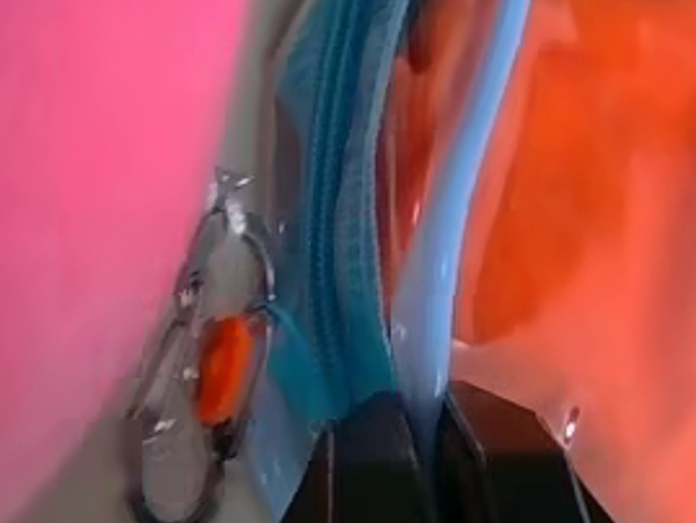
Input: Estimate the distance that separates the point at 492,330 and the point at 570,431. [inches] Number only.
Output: 0.6
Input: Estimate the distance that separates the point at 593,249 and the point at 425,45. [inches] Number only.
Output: 1.1
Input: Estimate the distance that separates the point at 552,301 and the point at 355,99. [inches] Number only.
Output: 1.2
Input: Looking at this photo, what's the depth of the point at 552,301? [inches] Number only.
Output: 4.3
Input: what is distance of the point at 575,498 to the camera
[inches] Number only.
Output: 2.8
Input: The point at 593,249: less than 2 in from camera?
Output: no
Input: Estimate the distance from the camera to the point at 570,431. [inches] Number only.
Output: 4.3
